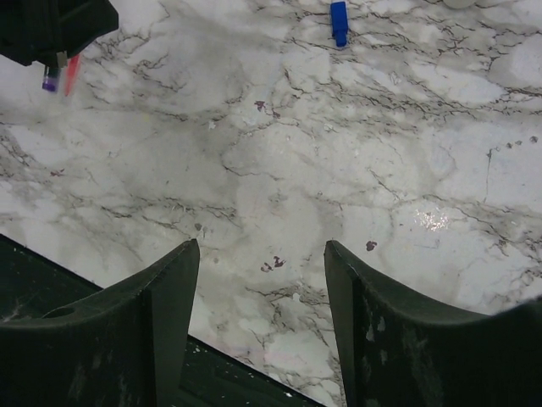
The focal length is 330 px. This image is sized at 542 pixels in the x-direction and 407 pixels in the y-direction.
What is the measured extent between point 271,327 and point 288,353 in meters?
0.026

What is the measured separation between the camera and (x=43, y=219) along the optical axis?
12.13 inches

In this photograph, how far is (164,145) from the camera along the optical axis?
29.7cm

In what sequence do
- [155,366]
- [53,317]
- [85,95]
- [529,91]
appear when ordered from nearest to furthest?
[53,317], [155,366], [529,91], [85,95]

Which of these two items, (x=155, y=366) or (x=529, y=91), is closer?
(x=155, y=366)

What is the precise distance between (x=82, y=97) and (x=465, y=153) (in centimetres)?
34.2

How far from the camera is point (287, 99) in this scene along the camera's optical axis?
0.286 metres

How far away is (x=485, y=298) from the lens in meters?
0.267

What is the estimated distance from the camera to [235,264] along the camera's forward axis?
0.289 meters

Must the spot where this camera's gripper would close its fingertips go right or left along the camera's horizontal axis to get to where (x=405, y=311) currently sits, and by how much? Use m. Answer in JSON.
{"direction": "right", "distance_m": 0.033}

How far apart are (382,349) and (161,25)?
32.5 cm

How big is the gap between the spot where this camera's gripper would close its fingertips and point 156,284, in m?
0.060

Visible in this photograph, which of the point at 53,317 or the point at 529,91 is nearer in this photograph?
the point at 53,317

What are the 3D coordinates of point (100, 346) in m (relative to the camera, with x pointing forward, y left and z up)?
(0.066, 0.035, -0.028)

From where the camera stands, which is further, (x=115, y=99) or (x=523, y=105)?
(x=115, y=99)

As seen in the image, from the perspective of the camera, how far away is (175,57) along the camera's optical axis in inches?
11.66

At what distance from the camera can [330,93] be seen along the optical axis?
0.282 metres

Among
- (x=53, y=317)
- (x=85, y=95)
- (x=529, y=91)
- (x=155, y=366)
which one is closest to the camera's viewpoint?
(x=53, y=317)

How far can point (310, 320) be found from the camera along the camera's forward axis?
28.2cm

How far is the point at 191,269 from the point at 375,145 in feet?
0.657

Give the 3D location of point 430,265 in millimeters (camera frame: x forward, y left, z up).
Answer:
(272, -129, -49)

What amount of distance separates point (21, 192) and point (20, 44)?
184 mm

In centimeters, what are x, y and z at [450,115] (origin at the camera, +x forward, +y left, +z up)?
(27.2, -14.6, 7.4)

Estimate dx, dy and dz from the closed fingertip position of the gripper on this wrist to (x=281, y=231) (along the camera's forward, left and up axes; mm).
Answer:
(136, -13, -3)

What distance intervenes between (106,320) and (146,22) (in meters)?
0.310

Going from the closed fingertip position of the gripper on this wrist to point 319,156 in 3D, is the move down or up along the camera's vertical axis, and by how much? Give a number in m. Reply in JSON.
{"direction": "up", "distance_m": 0.061}

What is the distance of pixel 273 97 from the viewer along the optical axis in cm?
28.7
